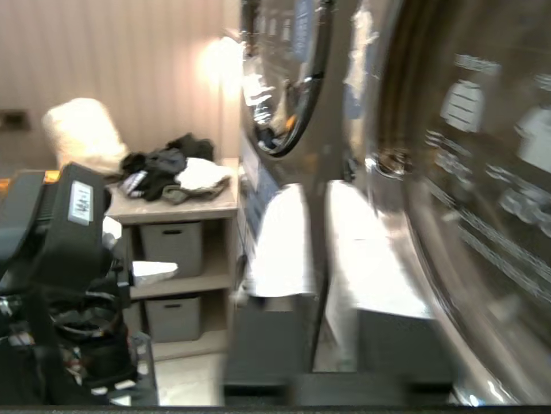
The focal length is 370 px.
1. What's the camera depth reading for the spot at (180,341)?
Approx. 1.83 metres.
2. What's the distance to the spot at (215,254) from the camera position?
Approx. 1.68 metres.
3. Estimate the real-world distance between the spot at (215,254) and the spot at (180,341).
Approx. 0.51 metres.
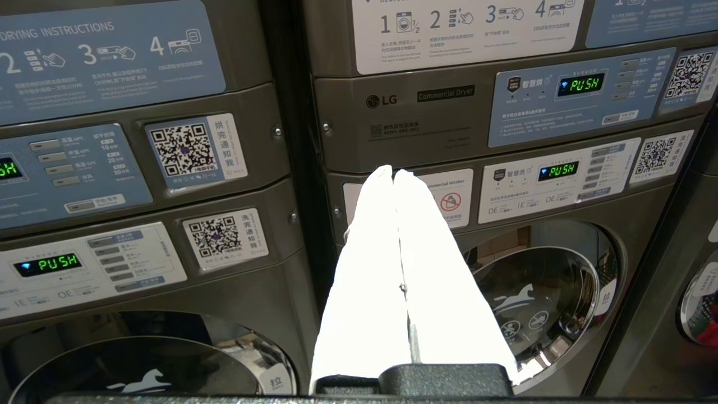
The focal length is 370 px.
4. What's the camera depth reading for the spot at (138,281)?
Approx. 0.51 metres.
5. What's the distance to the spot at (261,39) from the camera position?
Approx. 0.42 metres.
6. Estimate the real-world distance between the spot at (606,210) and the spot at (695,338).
Approx. 0.62 metres.
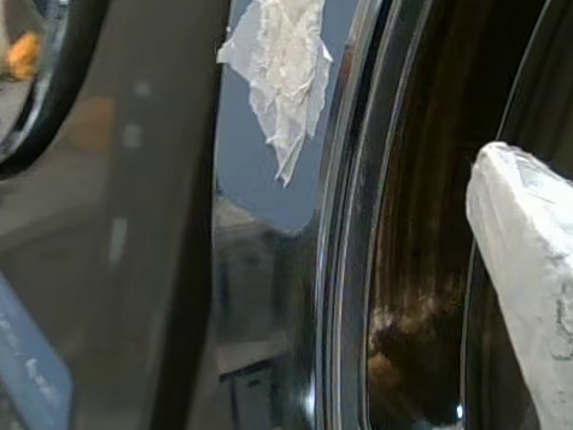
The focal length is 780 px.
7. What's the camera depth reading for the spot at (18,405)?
Approx. 0.57 metres.
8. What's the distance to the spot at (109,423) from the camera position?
Approx. 0.48 metres.
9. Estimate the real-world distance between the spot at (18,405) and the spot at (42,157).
Approx. 0.22 metres.
